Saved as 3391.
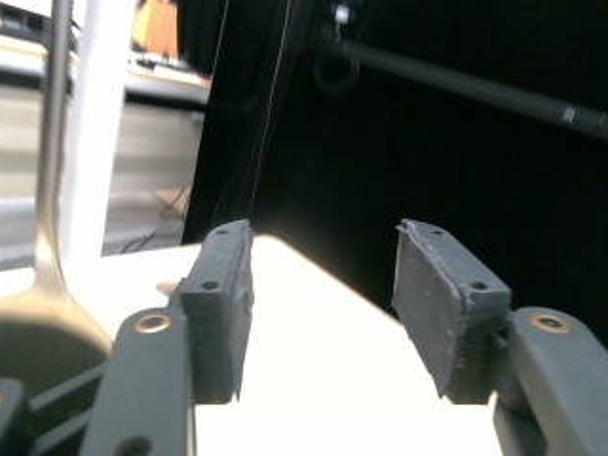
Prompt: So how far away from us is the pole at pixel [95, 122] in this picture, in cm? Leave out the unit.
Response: 15.5

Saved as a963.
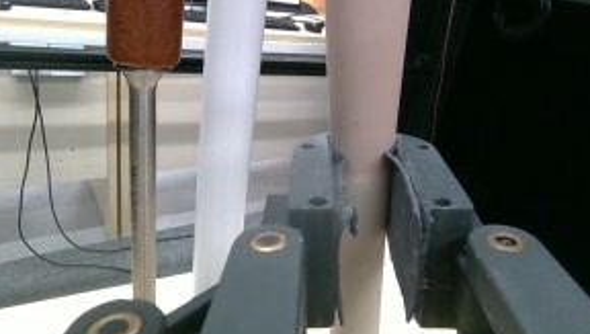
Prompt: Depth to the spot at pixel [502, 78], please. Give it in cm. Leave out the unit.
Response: 129.9

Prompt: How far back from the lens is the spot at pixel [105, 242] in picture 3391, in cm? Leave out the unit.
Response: 164.3

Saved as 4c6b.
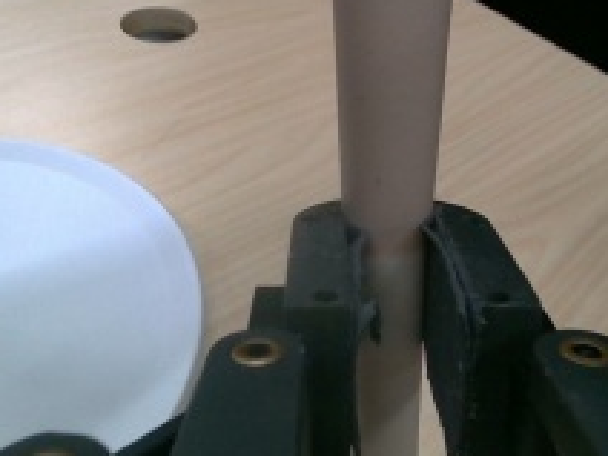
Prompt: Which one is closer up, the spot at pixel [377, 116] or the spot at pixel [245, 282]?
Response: spot at pixel [377, 116]

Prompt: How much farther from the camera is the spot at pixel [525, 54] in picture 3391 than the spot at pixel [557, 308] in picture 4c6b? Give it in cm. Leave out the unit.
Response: 74.6

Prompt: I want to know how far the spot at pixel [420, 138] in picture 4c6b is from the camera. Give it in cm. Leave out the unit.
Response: 8.7

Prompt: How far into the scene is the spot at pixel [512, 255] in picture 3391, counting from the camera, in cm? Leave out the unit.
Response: 109.9

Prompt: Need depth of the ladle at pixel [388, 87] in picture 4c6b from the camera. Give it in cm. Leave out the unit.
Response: 8.2

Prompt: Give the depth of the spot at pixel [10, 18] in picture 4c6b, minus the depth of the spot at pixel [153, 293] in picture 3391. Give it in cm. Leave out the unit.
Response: -6.6

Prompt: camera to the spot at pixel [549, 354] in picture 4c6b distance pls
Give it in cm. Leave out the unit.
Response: 7.0

